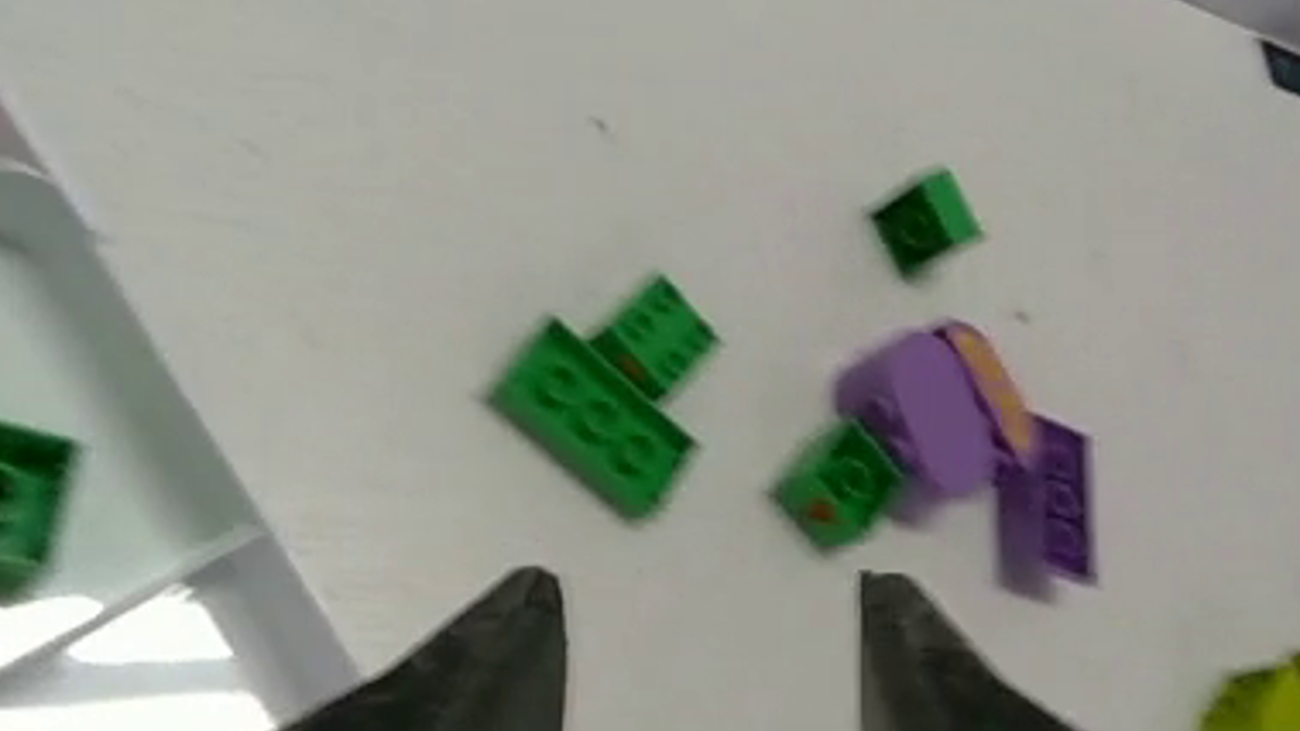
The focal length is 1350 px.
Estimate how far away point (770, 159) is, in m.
0.517
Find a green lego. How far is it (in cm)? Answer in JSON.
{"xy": [557, 392], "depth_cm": 41.6}
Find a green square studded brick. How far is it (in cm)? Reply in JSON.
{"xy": [924, 221], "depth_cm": 52.3}
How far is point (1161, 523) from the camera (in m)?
0.591
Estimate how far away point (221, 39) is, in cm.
39.4
